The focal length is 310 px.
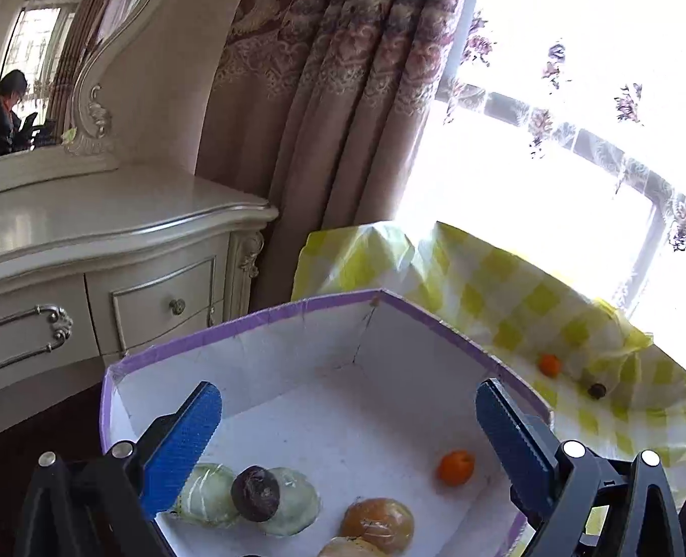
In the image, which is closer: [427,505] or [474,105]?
[427,505]

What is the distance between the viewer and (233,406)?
28.4cm

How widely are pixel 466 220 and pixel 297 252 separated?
1.229 feet

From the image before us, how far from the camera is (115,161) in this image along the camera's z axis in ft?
1.97

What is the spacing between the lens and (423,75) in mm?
437

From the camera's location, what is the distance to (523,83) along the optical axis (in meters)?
0.52

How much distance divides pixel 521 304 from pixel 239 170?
0.70m

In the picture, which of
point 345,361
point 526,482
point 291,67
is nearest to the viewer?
point 526,482

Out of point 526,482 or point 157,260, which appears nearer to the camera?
point 526,482

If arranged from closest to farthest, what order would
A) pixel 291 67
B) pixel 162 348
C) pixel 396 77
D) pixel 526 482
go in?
pixel 526 482
pixel 162 348
pixel 396 77
pixel 291 67

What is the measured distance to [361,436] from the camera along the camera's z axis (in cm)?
30.6

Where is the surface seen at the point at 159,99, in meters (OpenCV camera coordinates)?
(-0.480, -0.476, 0.613)

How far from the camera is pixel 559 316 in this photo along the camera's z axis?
511mm

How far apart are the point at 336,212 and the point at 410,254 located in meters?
0.20

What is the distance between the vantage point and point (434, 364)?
335mm

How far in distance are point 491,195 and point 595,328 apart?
36.5cm

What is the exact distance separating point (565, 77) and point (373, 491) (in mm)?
836

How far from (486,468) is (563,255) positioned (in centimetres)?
48.8

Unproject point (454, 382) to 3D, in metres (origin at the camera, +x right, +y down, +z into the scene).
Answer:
(0.126, 0.115, 0.320)

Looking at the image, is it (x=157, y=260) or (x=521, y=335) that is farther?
(x=521, y=335)

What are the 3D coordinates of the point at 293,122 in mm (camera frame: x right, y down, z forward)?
(-98, -311, 562)

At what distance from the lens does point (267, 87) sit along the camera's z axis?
0.60 metres

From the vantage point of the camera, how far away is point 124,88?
511 millimetres
